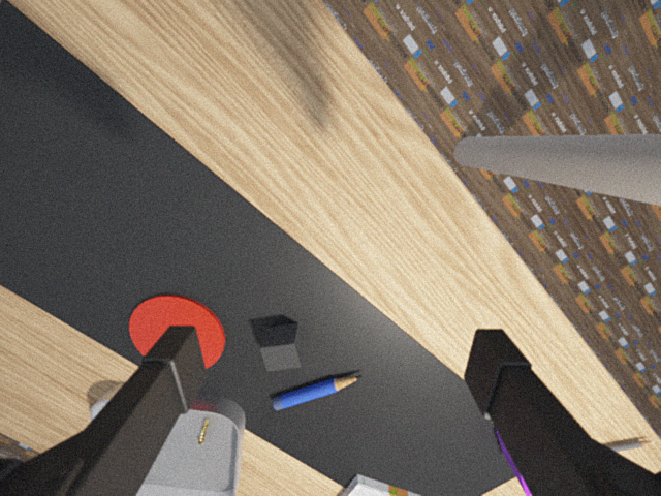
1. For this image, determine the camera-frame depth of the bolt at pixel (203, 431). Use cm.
33.1 cm.
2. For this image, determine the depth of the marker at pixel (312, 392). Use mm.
303 mm.
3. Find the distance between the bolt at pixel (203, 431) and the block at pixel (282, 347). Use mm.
180 mm.
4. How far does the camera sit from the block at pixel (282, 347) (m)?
0.257 m.
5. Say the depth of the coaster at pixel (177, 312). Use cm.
27.6 cm.
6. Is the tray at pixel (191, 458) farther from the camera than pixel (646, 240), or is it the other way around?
Pixel (646, 240).
